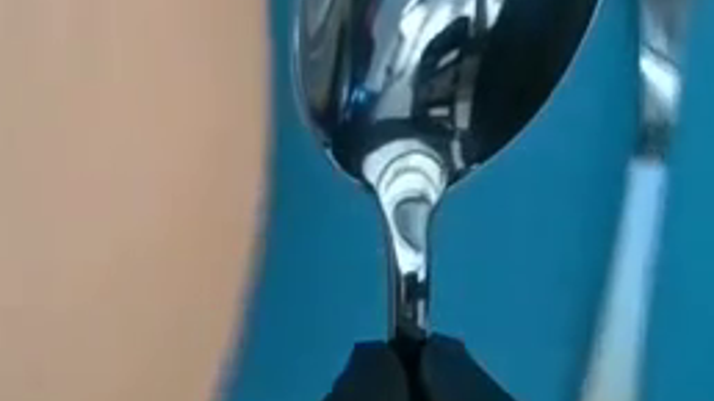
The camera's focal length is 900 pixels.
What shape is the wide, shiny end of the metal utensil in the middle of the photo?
Rounded oval
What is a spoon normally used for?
Eating or stirring food
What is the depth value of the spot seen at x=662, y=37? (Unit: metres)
The range from the camera to the spot seen at x=662, y=37 is 0.154 m.
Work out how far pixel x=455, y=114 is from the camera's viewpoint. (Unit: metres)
Measured from the camera, pixel x=455, y=114 is 0.107 m away.
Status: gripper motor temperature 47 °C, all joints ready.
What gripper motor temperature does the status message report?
47 °C
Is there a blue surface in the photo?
Yes, there is a blue surface.
